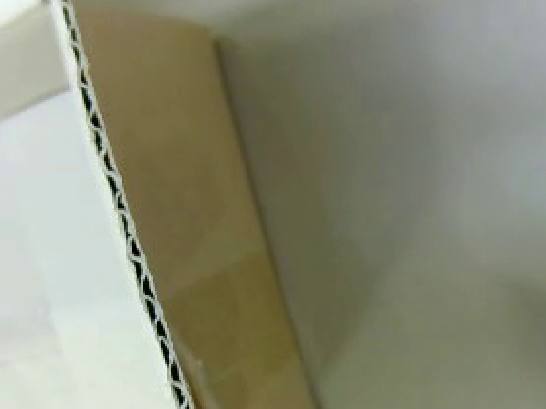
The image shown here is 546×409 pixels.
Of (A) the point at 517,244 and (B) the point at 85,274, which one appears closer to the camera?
(A) the point at 517,244

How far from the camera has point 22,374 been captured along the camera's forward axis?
0.39 metres

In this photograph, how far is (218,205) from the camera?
283 millimetres

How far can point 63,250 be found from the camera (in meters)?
0.35

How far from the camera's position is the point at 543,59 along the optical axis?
26.3 centimetres

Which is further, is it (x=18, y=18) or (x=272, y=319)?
(x=272, y=319)

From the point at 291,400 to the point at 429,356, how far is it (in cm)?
6.2

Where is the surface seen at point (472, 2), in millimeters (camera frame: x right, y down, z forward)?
(77, -82, 271)

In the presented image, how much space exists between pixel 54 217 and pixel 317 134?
0.14m

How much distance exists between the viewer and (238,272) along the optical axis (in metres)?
0.28

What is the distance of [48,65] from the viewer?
0.954 ft

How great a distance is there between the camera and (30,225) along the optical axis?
36.2cm

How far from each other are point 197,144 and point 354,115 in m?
0.07

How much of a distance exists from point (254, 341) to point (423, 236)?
81 mm

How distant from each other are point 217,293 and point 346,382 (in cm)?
8.8

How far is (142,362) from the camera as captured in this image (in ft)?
1.13

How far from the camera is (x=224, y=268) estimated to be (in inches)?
10.73

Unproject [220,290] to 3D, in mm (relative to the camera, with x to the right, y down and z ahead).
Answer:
(-20, 31, 266)

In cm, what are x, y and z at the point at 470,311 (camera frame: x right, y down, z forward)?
(8.1, 4.4, 28.6)

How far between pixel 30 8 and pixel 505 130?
18.2 cm

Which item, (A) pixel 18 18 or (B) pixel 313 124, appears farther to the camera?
(B) pixel 313 124
